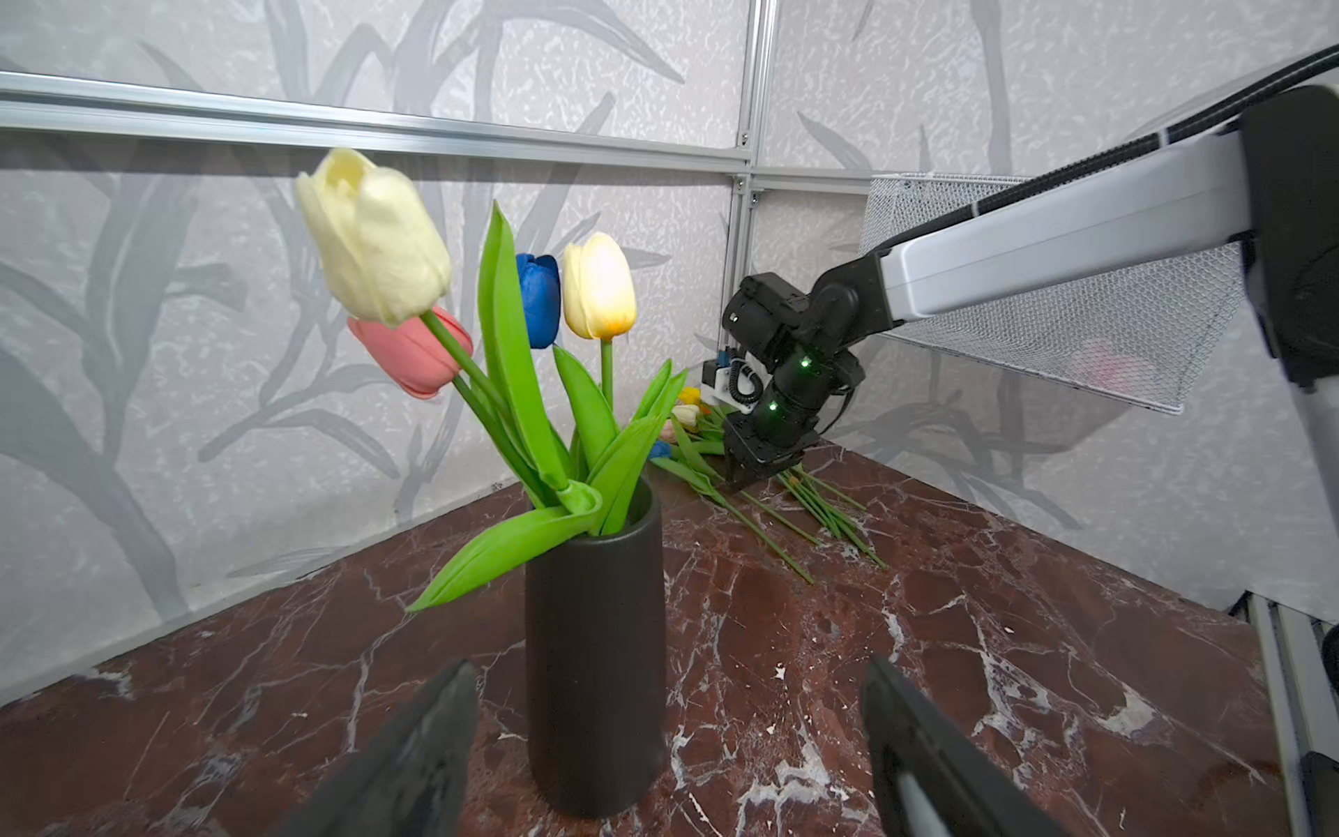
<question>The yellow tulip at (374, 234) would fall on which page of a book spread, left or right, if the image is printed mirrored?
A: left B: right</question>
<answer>B</answer>
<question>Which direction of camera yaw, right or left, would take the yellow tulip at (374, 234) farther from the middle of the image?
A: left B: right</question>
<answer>B</answer>
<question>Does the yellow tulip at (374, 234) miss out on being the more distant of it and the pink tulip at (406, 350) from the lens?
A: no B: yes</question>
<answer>B</answer>
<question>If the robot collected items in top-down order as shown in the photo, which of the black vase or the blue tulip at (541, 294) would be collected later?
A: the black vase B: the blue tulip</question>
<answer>A</answer>
